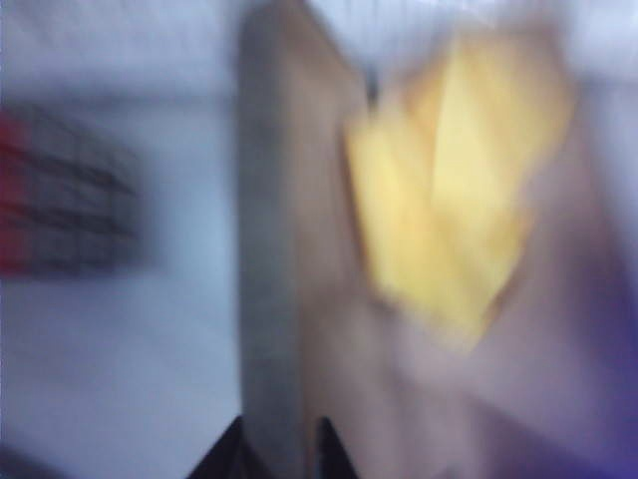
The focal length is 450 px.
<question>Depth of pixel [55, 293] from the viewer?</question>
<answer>7.7 inches</answer>
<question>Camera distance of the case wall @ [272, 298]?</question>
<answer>3.9 inches</answer>
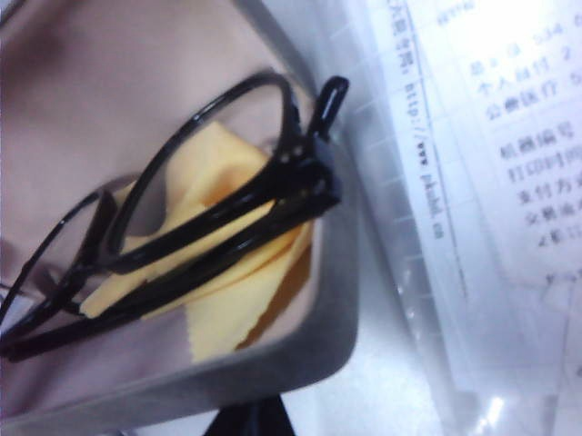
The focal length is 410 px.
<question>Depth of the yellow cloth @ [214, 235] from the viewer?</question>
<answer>3.8 inches</answer>
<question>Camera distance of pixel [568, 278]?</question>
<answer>3.5 inches</answer>
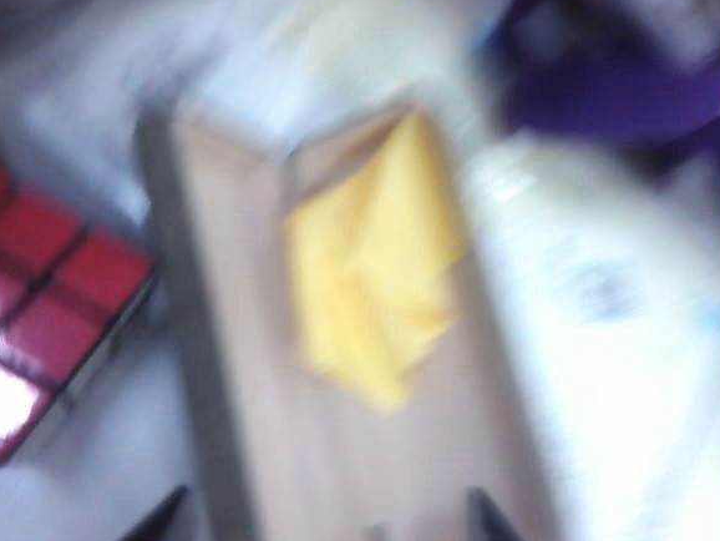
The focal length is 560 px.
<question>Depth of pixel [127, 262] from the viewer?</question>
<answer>5.8 inches</answer>
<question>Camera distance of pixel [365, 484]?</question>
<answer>8.1 inches</answer>
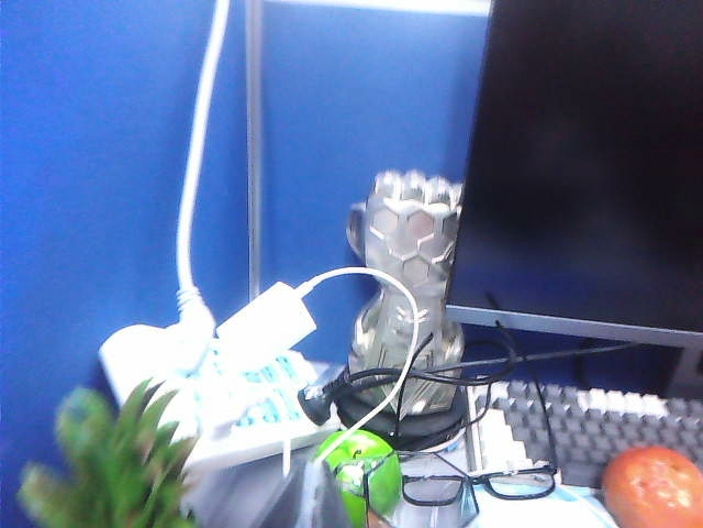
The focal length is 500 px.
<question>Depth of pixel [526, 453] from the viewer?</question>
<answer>19.0 inches</answer>
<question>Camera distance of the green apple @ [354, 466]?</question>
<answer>15.9 inches</answer>
